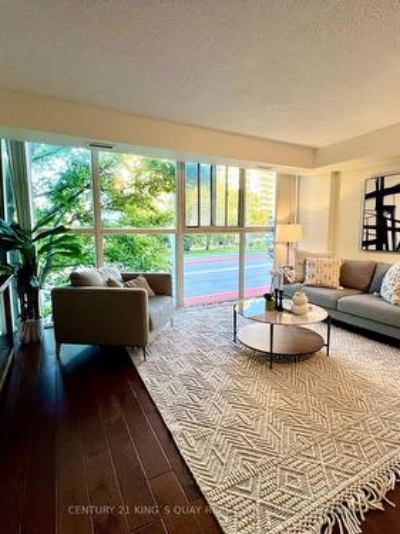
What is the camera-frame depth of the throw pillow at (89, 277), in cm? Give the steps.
Edge pixels: (69, 280), (105, 280)
Physical size parallel to the image plane ≈ 34.6 cm
Size in pixels = 105 − 69 = 36 px
Focal length ≈ 300 px
Depth = focal length × physical size / size in pixels = 300 × 34.6 / 36 = 288.3 cm
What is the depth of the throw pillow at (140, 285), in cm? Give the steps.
Edge pixels: (123, 282), (155, 295)
Physical size parallel to the image plane ≈ 38.4 cm
Size in pixels = √((155 − 123)² + (295 − 282)²) = 35 px
Depth = focal length × physical size / size in pixels = 300 × 38.4 / 35 = 329.1 cm
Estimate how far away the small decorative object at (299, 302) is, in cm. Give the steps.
Edge pixels: (300, 290), (300, 315)
Physical size parallel to the image plane ≈ 24.4 cm
Size in pixels = 315 − 290 = 25 px
Depth = focal length × physical size / size in pixels = 300 × 24.4 / 25 = 292.8 cm
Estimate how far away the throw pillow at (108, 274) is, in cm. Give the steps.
Edge pixels: (98, 271), (121, 272)
Physical size parallel to the image plane ≈ 25.4 cm
Size in pixels = √((121 − 98)² + (272 − 271)²) = 23 px
Depth = focal length × physical size / size in pixels = 300 × 25.4 / 23 = 331.3 cm
